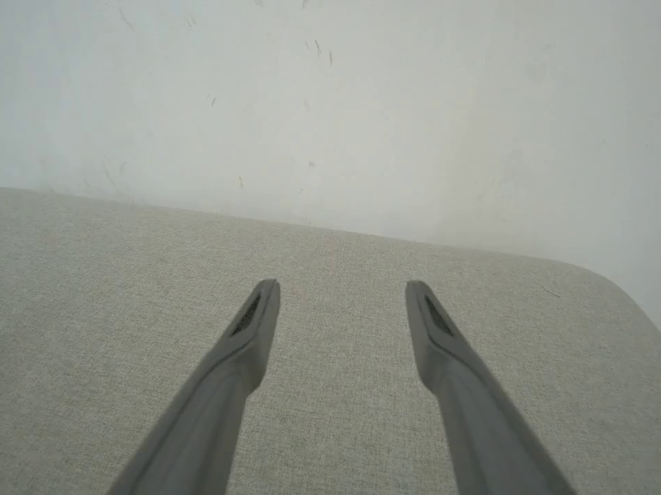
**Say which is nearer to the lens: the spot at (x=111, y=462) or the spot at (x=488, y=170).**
spot at (x=111, y=462)

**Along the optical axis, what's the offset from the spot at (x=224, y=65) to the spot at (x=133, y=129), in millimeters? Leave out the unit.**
90

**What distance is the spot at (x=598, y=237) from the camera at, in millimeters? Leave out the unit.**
515

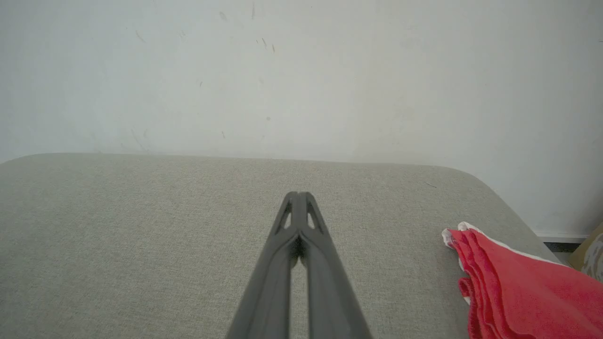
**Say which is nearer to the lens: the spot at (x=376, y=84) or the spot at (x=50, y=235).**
spot at (x=50, y=235)

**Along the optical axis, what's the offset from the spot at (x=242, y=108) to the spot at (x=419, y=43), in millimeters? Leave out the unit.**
-115

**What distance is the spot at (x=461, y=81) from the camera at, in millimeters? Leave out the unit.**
472

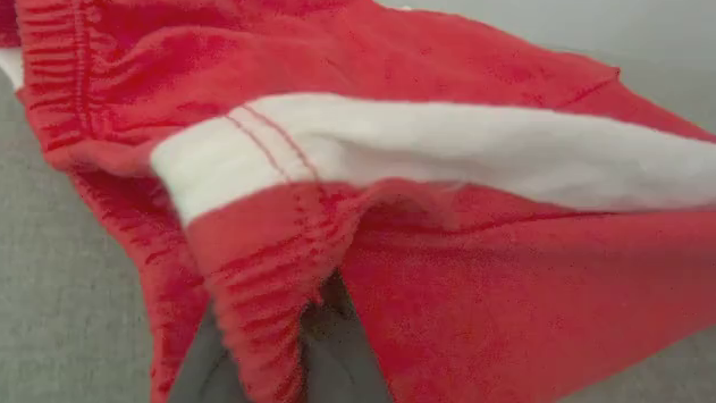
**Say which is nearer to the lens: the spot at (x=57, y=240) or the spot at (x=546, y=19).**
spot at (x=57, y=240)

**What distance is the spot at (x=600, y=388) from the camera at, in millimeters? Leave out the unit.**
177

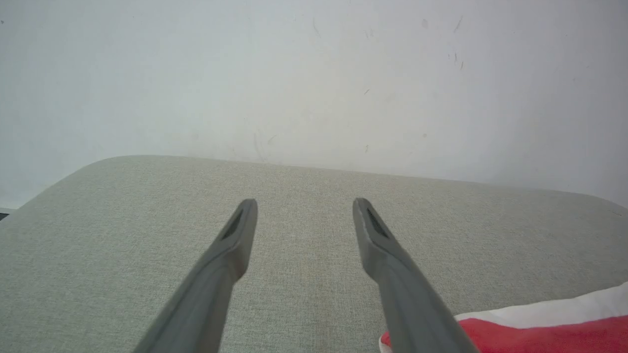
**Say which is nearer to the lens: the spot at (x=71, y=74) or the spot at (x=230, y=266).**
spot at (x=230, y=266)

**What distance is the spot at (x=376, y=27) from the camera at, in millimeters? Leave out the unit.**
448

